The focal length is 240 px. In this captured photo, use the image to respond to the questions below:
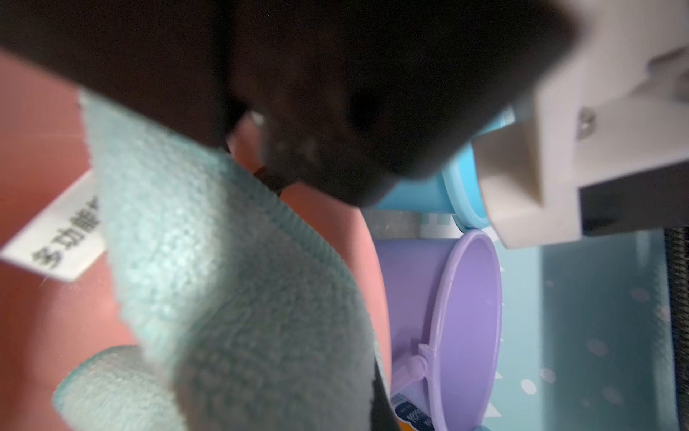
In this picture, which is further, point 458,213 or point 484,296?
point 484,296

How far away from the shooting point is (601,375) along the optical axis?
39.1cm

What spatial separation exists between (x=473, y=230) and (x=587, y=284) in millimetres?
333

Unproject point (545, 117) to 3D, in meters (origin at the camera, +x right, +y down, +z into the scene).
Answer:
(0.045, -0.019, 0.052)

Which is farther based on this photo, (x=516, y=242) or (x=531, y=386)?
(x=531, y=386)

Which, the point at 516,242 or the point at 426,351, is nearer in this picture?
the point at 516,242

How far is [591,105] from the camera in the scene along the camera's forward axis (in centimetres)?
5.2

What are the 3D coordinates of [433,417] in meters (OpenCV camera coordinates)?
(0.084, 0.172, 0.215)

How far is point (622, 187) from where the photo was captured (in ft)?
0.20

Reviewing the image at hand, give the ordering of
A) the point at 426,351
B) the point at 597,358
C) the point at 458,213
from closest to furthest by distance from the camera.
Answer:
the point at 426,351 < the point at 458,213 < the point at 597,358

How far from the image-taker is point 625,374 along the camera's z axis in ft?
1.23

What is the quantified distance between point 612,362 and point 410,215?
383mm

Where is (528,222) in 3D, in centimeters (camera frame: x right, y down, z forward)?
(5.5, 0.3, 7.0)

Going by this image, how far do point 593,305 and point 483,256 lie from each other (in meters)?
0.26

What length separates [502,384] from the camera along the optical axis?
0.48 m

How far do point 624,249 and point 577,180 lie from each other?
1.753 ft

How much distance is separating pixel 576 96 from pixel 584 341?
0.57 metres

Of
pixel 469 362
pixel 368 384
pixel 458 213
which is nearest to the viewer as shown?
pixel 368 384

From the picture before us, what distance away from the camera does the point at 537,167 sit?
0.06 m

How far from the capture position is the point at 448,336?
36.5cm

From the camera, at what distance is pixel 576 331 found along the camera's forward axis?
42.0cm

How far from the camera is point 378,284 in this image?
12.7 cm

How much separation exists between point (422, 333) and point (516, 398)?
0.42 metres
